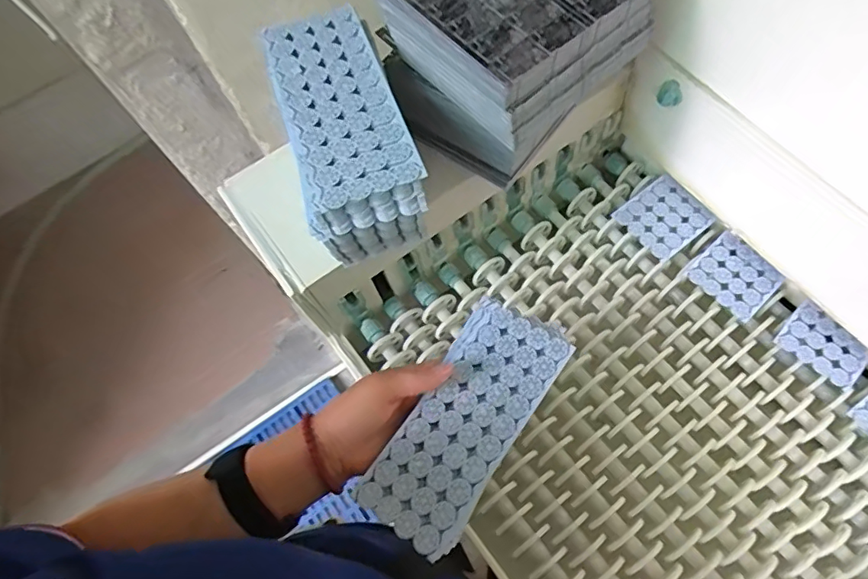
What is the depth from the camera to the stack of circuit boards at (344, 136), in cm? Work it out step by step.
Edges: (315, 16), (380, 253)
Real size across the view ~ 21.5 cm
Apparent size = sqrt((380 - 315)**2 + (253 - 16)**2) = 246 px
Focal length ~ 530 px
Distance = focal length * real size / apparent size = 530 * 21.5 / 246 = 46.3 cm
